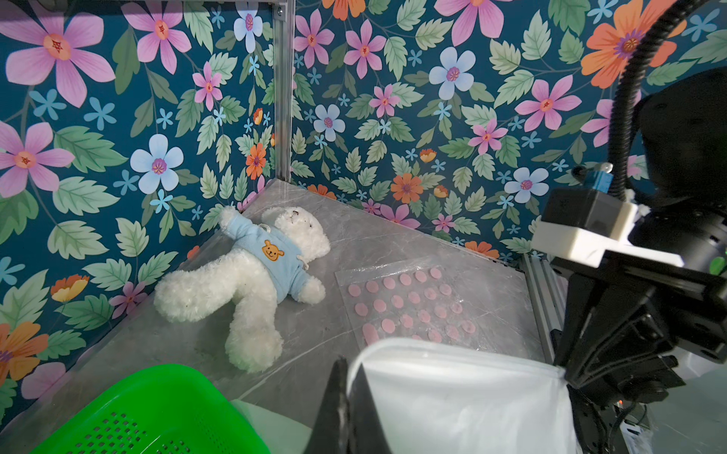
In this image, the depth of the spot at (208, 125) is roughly 470 mm.
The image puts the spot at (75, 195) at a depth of 311 mm.
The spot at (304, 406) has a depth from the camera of 367 mm.
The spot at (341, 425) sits 65 mm from the camera.
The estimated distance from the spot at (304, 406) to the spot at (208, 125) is 474 mm.
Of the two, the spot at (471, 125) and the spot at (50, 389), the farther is the spot at (471, 125).
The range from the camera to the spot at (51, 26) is 250 mm.
